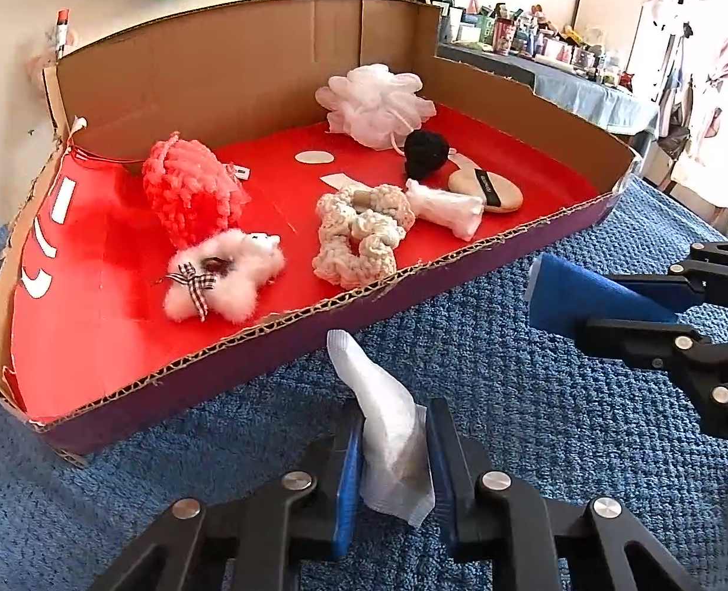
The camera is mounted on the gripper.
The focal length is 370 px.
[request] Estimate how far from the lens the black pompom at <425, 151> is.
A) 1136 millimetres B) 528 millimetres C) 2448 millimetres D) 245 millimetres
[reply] D
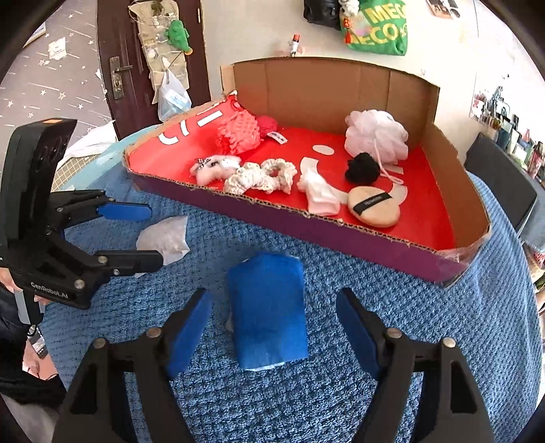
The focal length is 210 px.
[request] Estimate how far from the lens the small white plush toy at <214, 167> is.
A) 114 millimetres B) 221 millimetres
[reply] B
